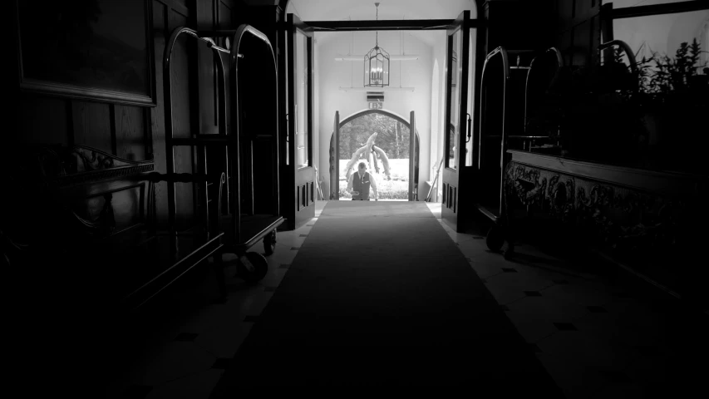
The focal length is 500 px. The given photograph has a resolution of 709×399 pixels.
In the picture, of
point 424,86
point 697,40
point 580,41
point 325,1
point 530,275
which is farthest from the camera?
point 424,86

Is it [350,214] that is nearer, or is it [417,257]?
[417,257]

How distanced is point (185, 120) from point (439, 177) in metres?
7.92

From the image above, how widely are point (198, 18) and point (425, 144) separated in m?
9.06

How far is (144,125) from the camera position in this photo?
11.0ft

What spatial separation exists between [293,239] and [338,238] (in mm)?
480

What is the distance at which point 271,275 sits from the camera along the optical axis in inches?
150

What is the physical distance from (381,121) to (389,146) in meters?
1.06

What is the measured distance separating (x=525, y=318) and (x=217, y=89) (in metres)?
3.44

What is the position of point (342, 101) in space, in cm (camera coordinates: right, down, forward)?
(-30, -252, 1279)

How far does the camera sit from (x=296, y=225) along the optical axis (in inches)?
225

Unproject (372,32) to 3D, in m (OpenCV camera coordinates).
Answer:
(0.44, -4.05, 12.07)

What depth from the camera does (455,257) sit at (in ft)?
14.5

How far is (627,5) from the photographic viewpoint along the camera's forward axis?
3998 mm

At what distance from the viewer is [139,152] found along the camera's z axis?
3.31 meters

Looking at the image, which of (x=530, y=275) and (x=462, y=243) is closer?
(x=530, y=275)

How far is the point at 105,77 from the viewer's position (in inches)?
112

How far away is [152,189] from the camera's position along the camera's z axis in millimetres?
3244

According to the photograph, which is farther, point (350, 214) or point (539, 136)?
point (350, 214)

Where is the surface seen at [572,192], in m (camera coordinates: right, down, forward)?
(1.23, -0.04, 2.81)

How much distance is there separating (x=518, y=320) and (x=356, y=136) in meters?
16.2

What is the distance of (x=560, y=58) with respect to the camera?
4.20 m

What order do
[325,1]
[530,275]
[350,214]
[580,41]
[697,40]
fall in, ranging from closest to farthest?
[697,40] → [530,275] → [580,41] → [350,214] → [325,1]
